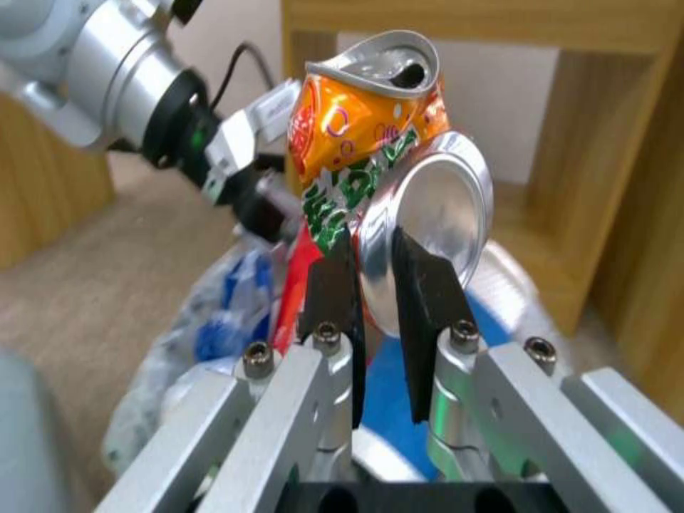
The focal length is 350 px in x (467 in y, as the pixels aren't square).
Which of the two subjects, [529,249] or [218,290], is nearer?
[218,290]

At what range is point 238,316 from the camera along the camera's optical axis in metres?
0.204

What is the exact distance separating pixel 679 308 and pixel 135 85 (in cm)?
76.1

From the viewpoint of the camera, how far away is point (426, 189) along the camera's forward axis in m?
0.146

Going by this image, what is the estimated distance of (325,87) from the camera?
6.14 inches

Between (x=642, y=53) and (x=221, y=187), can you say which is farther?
(x=642, y=53)

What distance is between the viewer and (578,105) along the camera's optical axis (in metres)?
0.677

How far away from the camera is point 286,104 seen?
0.791ft

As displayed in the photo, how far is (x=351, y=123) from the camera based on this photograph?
0.494 feet

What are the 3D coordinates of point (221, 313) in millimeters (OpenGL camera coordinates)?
(-72, -27, -206)

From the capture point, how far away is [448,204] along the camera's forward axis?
150mm

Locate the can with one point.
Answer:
(374, 177)

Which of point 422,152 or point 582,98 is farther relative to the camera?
point 582,98

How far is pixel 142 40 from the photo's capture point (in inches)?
8.95

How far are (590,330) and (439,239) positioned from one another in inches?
26.66

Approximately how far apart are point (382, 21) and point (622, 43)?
0.336 metres

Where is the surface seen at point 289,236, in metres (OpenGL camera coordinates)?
(-0.035, 0.008, -0.232)

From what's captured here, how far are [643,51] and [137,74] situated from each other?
0.616 m
